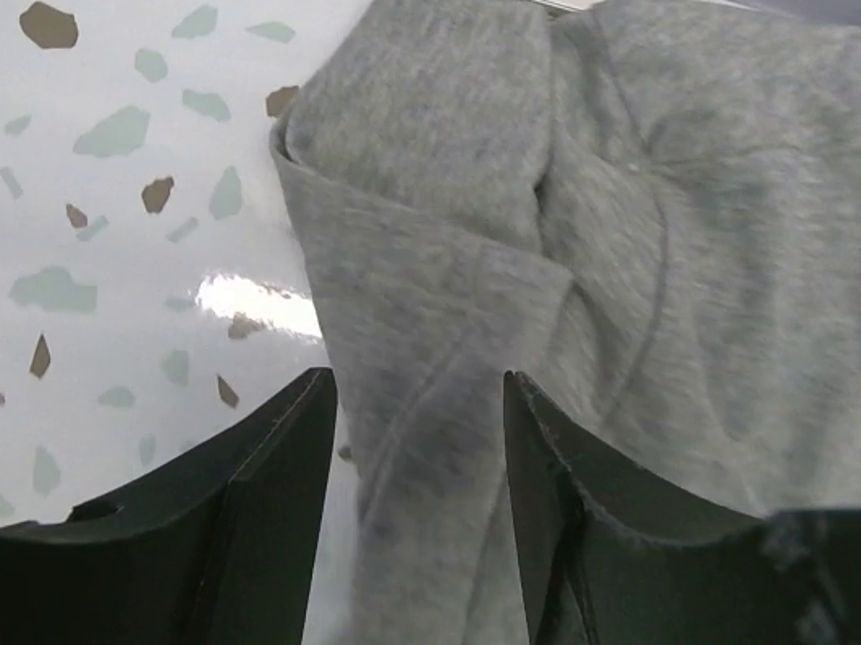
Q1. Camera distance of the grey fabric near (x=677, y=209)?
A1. 198 mm

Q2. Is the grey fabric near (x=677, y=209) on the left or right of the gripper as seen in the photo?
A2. right

